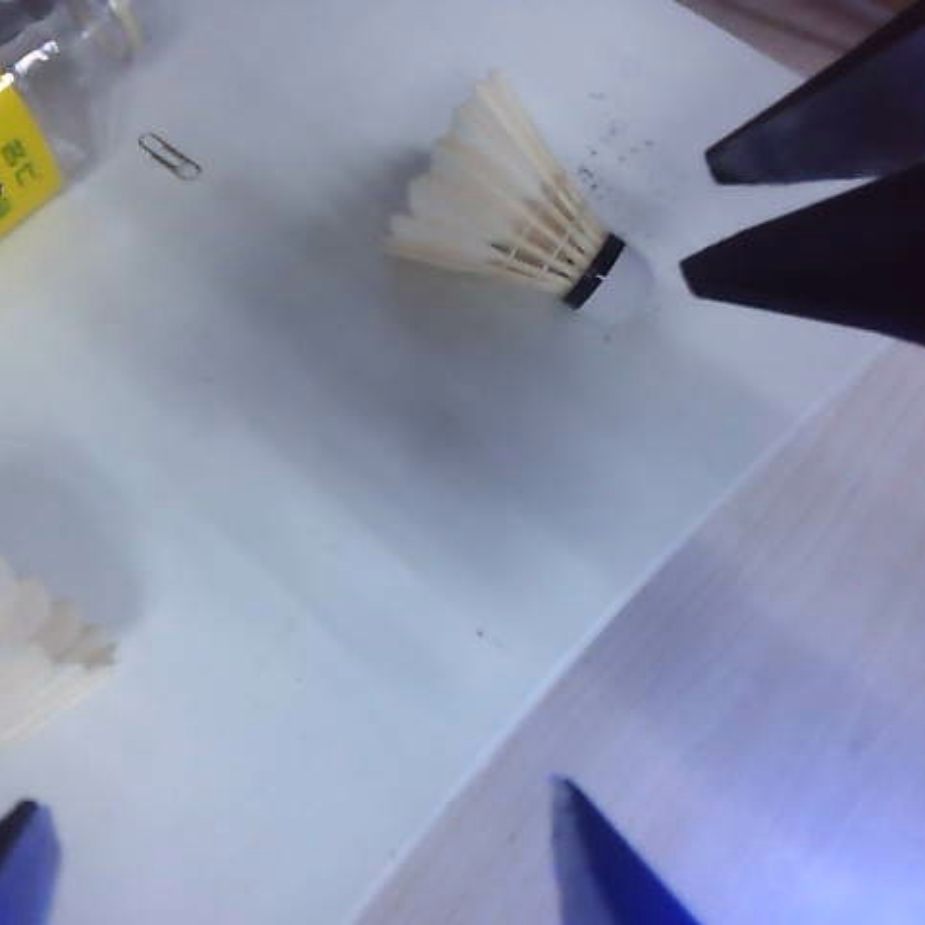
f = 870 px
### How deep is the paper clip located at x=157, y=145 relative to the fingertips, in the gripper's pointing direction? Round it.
The approach-axis offset between the TCP and the paper clip located at x=157, y=145 is 28 centimeters.

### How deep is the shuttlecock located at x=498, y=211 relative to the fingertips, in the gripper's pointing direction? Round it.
The approach-axis offset between the TCP and the shuttlecock located at x=498, y=211 is 21 centimeters.

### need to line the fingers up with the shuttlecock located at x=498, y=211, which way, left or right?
Compared with the jaws, the shuttlecock located at x=498, y=211 is off to the right.

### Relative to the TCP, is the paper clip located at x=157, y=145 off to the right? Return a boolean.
false

